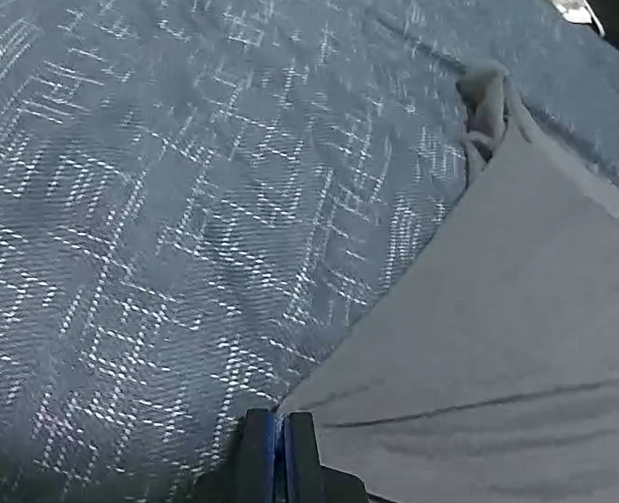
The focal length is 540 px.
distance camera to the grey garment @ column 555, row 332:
187 millimeters
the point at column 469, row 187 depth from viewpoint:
207 millimeters
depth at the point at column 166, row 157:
145 millimeters
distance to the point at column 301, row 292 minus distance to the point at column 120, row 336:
30 millimeters
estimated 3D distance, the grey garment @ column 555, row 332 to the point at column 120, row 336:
153 millimeters
